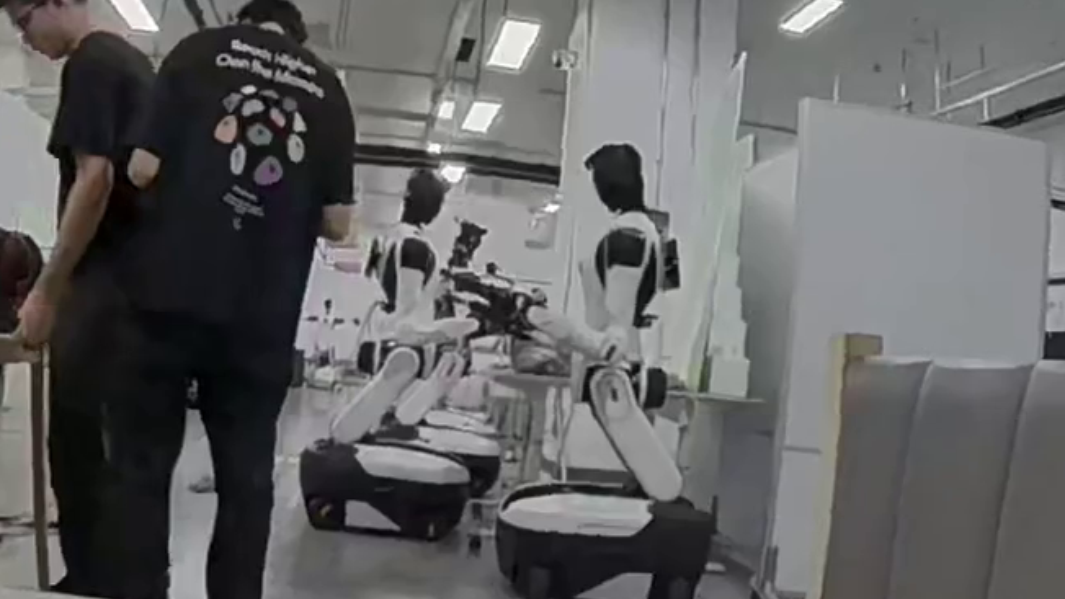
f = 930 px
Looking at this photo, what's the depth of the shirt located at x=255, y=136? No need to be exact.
Around 179 cm.
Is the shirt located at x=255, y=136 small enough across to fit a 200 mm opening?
no
